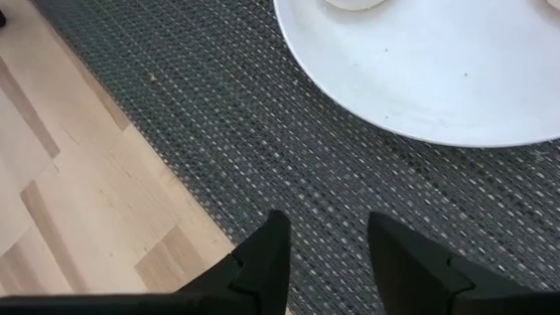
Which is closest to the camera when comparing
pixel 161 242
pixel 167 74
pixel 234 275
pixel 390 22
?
pixel 234 275

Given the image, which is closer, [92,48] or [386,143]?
[386,143]

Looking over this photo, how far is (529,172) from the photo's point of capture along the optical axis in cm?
14.4

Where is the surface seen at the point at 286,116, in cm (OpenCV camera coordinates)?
(0.4, -2.3, 18.7)

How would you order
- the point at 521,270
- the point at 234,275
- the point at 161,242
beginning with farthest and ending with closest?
the point at 161,242
the point at 521,270
the point at 234,275

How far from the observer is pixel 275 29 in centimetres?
19.9

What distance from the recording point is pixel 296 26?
6.78 inches

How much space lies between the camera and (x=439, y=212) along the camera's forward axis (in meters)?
0.153

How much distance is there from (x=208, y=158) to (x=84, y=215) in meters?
0.095

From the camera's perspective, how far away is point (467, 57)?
6.24 inches

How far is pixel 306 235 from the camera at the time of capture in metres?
0.170

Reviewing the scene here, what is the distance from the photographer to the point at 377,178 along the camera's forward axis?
0.165 metres

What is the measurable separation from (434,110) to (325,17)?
3.00 inches

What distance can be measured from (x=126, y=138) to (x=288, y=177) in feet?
0.371

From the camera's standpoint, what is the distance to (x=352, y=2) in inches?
6.64

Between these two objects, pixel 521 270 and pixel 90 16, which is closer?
pixel 521 270

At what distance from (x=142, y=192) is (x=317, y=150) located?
11.2 cm

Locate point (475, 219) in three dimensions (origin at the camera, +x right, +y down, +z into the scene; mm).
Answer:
(92, 29, 147)

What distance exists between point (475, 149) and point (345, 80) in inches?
2.81

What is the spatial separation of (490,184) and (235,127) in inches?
5.38

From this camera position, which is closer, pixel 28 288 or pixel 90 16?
pixel 28 288

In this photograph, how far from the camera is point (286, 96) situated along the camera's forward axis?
18.9 centimetres

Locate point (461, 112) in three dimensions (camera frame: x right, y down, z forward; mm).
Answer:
(87, -22, 153)
